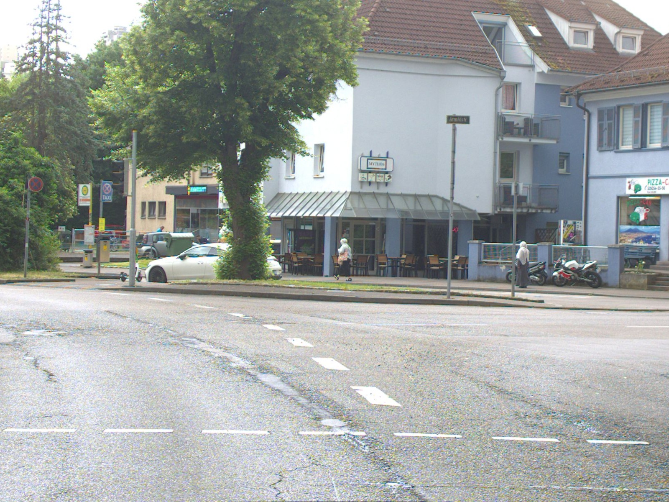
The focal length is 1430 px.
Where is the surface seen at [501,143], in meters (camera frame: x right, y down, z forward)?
(6.80, -4.36, 58.33)

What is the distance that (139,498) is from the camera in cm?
791

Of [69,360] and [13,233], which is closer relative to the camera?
[69,360]

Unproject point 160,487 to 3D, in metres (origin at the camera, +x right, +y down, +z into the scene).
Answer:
(-1.02, 1.38, 8.38)

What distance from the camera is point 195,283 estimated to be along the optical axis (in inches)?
1487

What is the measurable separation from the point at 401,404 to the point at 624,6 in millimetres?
56513

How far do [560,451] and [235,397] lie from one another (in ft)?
12.1

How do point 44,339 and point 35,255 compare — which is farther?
point 35,255

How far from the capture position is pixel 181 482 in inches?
335

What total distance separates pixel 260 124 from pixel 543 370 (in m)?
21.7

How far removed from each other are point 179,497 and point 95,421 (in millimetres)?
3155

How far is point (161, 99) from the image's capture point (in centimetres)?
3847

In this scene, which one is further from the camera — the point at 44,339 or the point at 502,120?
the point at 502,120

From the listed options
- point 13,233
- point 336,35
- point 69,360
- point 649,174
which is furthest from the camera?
point 649,174

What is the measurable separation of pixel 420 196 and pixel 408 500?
49629mm

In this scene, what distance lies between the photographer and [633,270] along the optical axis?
159 ft

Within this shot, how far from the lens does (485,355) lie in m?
18.2

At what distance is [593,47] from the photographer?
62233 millimetres

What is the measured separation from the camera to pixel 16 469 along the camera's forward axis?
29.0 ft

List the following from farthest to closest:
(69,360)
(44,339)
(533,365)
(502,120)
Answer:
(502,120), (44,339), (533,365), (69,360)

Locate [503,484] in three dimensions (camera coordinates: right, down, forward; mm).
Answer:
(1027, 1406, 8701)

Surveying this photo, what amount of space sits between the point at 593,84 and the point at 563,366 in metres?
45.8

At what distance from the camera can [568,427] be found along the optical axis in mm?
11425
